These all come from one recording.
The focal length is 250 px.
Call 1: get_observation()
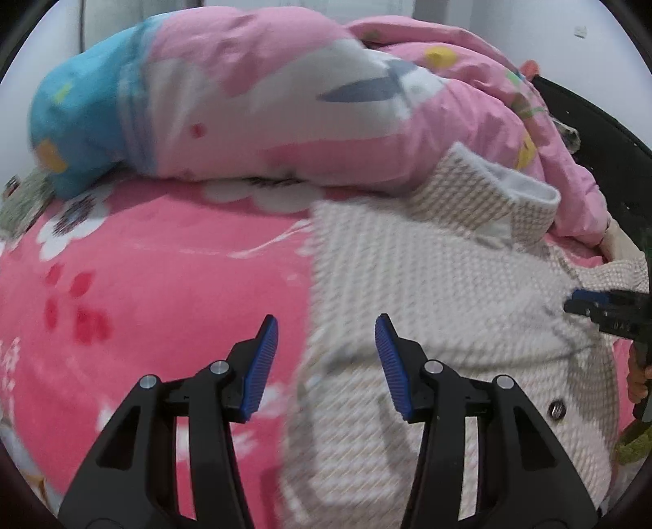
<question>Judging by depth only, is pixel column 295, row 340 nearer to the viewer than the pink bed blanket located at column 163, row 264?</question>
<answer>yep</answer>
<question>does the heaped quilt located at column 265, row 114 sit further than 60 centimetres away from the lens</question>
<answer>nope</answer>
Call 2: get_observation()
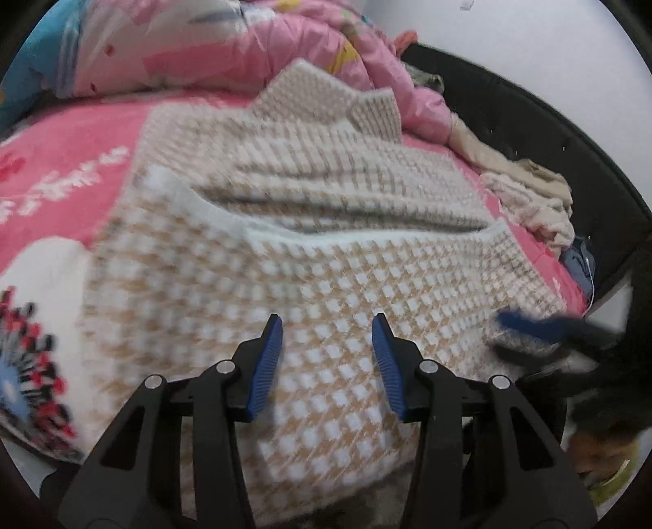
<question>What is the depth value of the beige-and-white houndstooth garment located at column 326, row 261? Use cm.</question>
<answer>about 14.9 centimetres</answer>
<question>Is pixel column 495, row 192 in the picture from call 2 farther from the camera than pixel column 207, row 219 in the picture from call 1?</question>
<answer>yep</answer>
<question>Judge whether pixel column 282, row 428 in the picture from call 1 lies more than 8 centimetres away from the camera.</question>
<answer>yep</answer>
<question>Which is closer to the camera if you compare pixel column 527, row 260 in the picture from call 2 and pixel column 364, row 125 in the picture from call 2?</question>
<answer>pixel column 527, row 260 in the picture from call 2</answer>
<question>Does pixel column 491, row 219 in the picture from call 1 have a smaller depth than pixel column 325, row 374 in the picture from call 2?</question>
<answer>nope</answer>
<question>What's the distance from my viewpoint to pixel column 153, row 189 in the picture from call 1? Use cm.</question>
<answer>about 34.6 centimetres</answer>
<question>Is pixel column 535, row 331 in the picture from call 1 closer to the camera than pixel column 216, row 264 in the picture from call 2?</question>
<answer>nope</answer>
